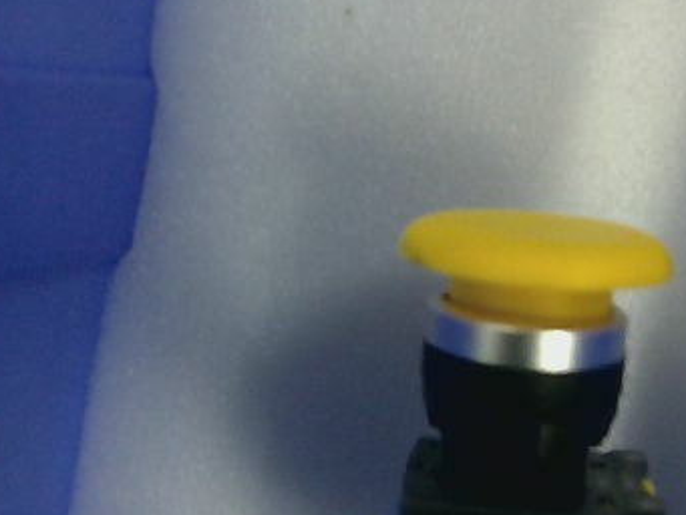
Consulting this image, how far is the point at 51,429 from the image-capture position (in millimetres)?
172

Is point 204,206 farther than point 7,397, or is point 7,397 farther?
point 204,206

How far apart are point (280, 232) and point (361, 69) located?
0.109ft

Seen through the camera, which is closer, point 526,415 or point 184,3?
point 526,415

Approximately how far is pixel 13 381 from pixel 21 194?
33 millimetres

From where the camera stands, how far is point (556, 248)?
5.24 inches

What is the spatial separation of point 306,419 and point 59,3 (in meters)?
0.085

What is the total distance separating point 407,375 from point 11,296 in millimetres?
69

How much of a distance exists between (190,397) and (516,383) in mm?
78

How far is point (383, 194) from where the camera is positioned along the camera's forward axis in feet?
0.555

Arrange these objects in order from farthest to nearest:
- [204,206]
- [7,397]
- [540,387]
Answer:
[204,206]
[7,397]
[540,387]

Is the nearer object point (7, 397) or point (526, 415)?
point (526, 415)

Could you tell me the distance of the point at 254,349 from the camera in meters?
0.178

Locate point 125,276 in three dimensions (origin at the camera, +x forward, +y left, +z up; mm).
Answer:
(181, 41, -4)

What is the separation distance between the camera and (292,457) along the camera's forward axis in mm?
180

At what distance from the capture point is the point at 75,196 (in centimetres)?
15.4

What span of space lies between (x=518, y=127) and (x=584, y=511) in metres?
0.068

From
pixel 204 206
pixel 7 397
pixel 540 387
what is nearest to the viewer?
pixel 540 387

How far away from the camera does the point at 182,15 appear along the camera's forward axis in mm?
171

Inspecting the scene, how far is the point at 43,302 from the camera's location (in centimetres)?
15.7

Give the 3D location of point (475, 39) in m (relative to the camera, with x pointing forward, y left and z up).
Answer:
(0.162, -0.023, 0.038)

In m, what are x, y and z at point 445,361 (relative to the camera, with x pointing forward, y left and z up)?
(0.130, -0.014, -0.015)

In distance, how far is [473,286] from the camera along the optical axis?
5.18 inches
